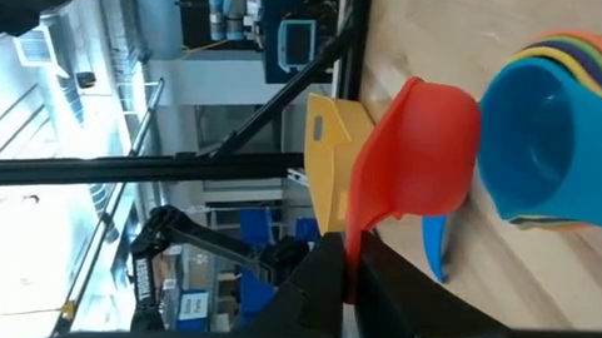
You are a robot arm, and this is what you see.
- What distance is there between point (x=521, y=59) and point (x=65, y=263) in cm? Round it. Tell me briefly.
- Estimated: 470 centimetres.
- Quick check: how far is point (x=187, y=326) from point (x=289, y=25) in cm? Round it. Tell me briefly.
- The distance is about 237 centimetres.
- Point (x=189, y=294) to point (x=307, y=4), how far in cm? Round it. Tell me briefly.
- They're about 246 centimetres apart.
